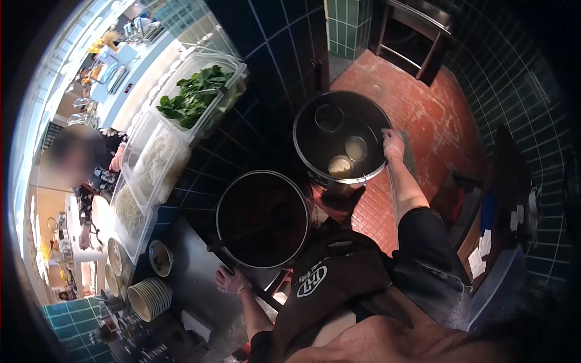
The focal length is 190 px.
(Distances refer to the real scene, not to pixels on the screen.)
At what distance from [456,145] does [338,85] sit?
50.72 inches

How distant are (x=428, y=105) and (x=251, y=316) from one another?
6.796 ft

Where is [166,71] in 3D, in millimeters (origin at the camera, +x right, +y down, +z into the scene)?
(-1602, -1556, 1499)

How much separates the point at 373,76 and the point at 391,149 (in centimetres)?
140.3

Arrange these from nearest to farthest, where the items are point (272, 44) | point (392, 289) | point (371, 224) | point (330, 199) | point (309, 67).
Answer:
1. point (392, 289)
2. point (272, 44)
3. point (309, 67)
4. point (330, 199)
5. point (371, 224)

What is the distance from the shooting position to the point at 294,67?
1.963 feet

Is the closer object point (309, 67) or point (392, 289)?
point (392, 289)

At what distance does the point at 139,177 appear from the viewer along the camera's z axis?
1.579ft

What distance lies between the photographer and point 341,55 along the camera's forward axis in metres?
1.396

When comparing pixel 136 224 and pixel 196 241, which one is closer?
pixel 136 224

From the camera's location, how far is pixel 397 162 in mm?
502

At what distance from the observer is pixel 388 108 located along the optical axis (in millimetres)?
1372

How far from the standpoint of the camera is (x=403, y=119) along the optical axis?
1.326 m

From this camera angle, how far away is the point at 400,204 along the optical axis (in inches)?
15.99

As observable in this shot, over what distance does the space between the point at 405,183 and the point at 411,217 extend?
132 mm

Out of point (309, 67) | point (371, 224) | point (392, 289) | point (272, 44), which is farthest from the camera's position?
point (371, 224)

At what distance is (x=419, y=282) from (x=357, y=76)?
185.0 centimetres

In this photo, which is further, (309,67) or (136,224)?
(309,67)

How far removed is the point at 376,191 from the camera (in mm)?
1338

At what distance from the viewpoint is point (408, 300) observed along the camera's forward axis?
0.172 metres

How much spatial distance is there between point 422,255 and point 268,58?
0.661 meters

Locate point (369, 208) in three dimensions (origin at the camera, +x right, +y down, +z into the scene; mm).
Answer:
(567, 97, 1322)

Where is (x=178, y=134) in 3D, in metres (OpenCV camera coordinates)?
(-0.305, -0.162, 0.402)
